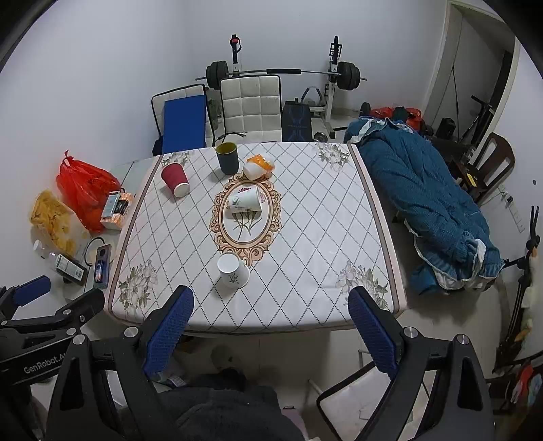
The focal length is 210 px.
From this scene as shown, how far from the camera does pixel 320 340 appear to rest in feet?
3.528

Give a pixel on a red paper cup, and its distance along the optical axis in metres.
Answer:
[175,179], 0.656 metres

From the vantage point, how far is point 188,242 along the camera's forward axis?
60.3 centimetres

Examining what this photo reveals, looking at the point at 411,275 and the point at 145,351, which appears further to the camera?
the point at 411,275

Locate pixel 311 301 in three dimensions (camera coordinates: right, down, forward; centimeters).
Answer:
(10.3, 17.9, 50.4)

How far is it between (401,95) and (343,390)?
10.365ft

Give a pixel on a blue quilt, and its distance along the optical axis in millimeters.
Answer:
(424, 204), 1070 millimeters

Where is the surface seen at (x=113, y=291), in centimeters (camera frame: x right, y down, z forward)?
(-49.5, 19.4, 51.0)

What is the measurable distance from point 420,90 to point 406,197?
217.5cm

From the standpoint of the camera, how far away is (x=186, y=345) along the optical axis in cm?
104.3

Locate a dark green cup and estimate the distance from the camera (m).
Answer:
[227,158], 0.671 m

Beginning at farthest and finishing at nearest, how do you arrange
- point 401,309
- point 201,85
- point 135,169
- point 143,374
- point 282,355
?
point 201,85 → point 282,355 → point 135,169 → point 401,309 → point 143,374

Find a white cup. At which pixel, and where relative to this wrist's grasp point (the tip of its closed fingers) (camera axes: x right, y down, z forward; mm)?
(232,270), offset (-84, 53, 331)

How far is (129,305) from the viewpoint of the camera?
0.492 meters

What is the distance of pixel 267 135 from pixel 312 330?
129.9 centimetres

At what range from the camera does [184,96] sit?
3.733ft

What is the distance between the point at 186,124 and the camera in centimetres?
117.2

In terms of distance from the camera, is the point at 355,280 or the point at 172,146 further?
the point at 172,146

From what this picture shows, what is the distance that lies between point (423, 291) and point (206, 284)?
126.9 centimetres

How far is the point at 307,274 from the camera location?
0.543 meters

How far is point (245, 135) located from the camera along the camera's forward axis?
4.577 ft
